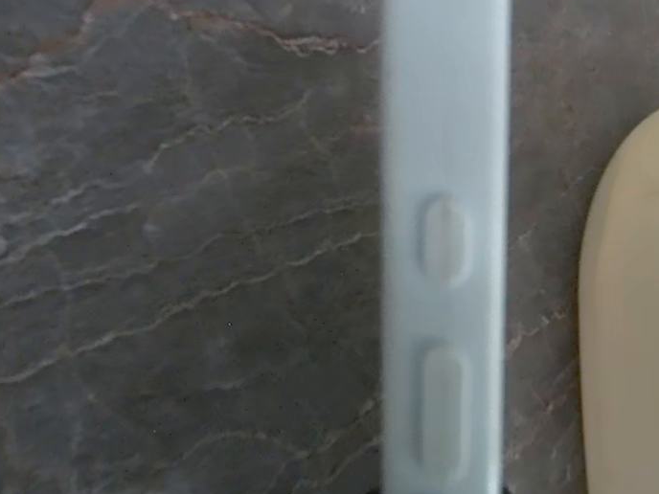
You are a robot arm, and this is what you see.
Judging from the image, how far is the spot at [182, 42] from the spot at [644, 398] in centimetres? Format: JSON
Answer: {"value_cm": 12}
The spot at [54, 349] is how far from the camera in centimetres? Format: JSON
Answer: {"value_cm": 11}
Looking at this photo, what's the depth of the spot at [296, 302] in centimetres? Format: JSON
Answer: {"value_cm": 13}
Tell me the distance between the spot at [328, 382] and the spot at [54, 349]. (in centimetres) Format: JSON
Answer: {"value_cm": 5}
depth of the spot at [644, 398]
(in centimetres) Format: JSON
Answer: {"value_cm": 14}
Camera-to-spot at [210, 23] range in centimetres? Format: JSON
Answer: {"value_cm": 12}
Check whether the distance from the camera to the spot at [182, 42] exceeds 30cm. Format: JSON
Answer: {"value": false}
